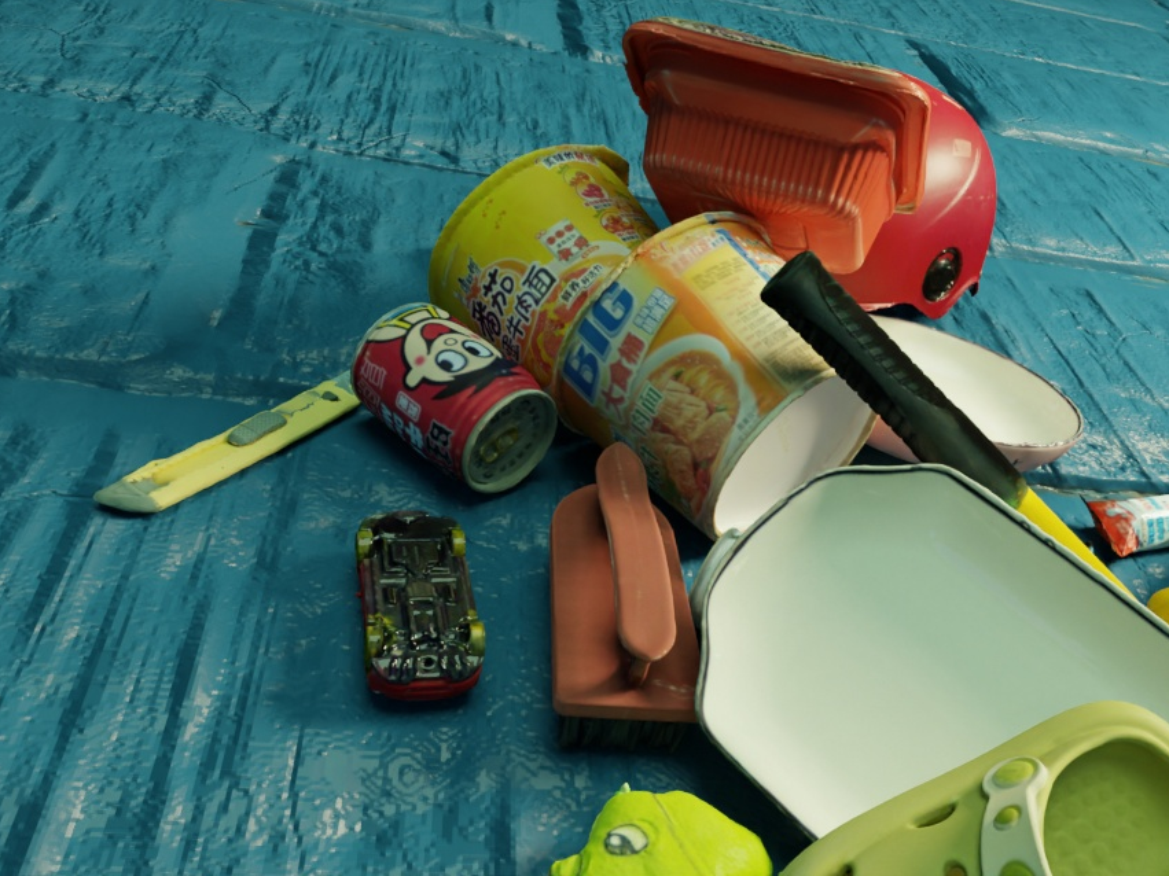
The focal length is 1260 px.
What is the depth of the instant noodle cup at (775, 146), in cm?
69.9
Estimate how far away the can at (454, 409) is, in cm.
64.9
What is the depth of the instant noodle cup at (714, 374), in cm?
65.3
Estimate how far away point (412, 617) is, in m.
0.530
